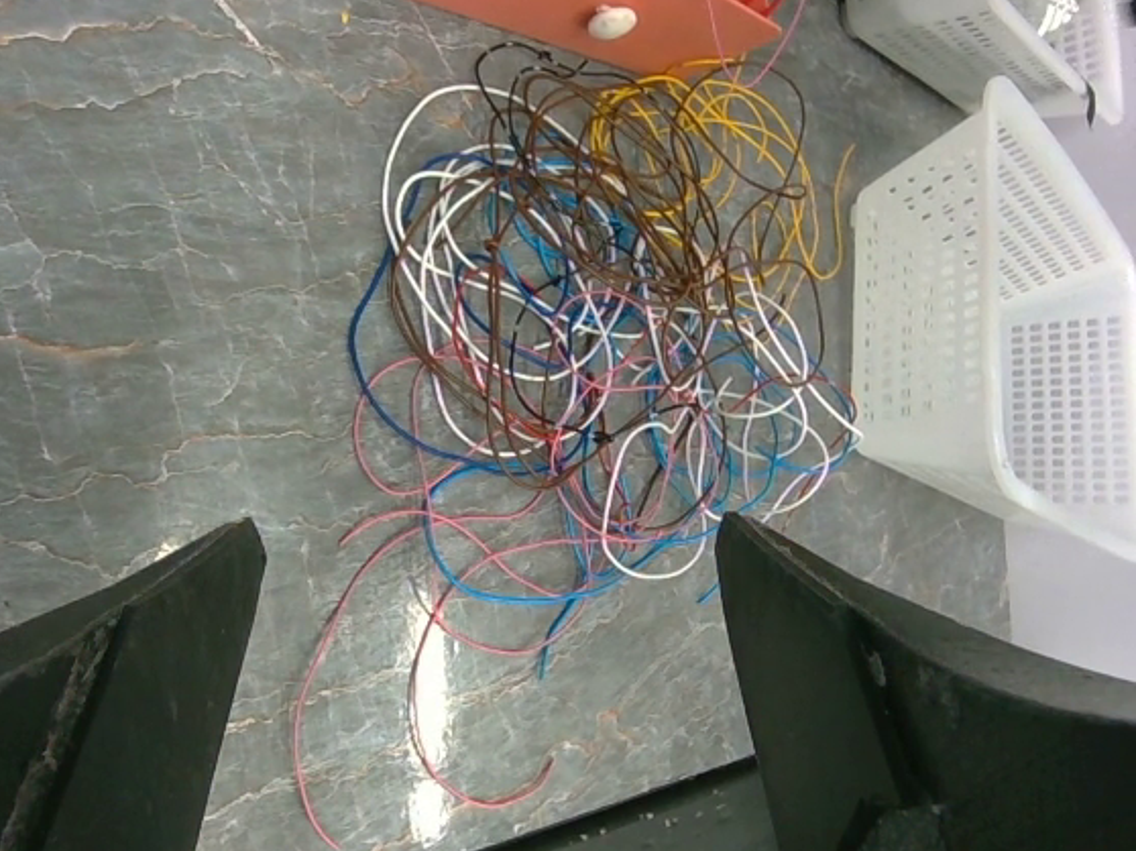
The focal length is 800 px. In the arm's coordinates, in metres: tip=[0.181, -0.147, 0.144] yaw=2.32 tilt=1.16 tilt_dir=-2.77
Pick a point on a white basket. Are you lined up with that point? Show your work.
White basket: at (994, 361)
Going straight down, the gripper lands at: (212, 545)
Error right in the image ≈ 0.383 m
Error up in the image ≈ 0.100 m
Image right, in the arm's axes = (cos(yaw), sin(yaw)) = (cos(2.32), sin(2.32)) = (-0.681, 0.732)
Image up, in the arm's axes = (-sin(yaw), cos(yaw)) = (-0.732, -0.681)
Move = error right × image right + error up × image up = 0.383 × (-0.681, 0.732) + 0.100 × (-0.732, -0.681) = (-0.334, 0.212) m
New position = tip + move = (0.181, -0.147) + (-0.334, 0.212) = (-0.153, 0.065) m
Distance to move = √((-0.334)² + 0.212²) = 0.396 m
Lined up (within 0.02 m)? 0.396 ≥ 0.02, so no
